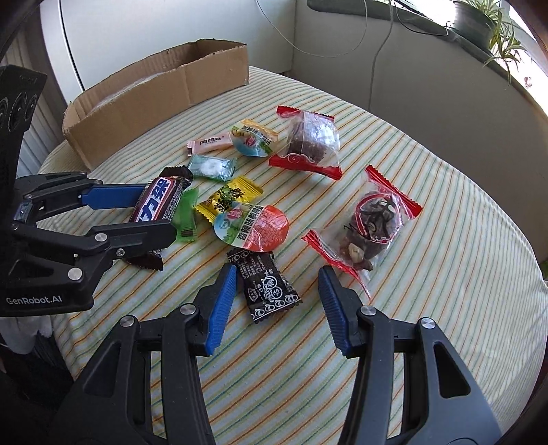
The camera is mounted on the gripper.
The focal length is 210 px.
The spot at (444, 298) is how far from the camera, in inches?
Roughly 4.3 in.

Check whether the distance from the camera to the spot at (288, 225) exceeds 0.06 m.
Yes.

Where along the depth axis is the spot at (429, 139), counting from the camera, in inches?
Approximately 16.9 in.

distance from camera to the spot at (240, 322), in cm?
Around 10.7 cm.

